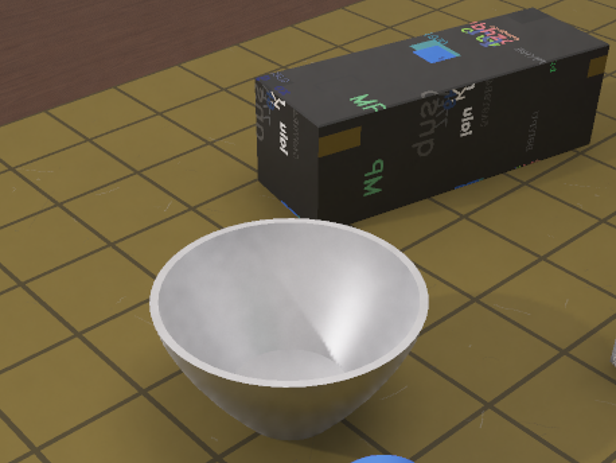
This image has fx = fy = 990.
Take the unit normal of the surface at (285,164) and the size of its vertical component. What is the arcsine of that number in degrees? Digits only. 0
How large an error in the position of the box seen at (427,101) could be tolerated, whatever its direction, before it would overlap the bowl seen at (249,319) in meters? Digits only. 0.068
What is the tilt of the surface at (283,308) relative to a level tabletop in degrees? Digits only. 58
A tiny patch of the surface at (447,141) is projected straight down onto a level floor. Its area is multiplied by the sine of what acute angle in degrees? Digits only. 0
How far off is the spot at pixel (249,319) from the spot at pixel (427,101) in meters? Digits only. 0.147
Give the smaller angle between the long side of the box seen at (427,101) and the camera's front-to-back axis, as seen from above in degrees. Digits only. 59
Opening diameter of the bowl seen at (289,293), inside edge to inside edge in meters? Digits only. 0.091
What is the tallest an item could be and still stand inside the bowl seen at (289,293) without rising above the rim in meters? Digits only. 0.045
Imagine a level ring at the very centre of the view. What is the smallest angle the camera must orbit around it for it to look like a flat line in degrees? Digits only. 33
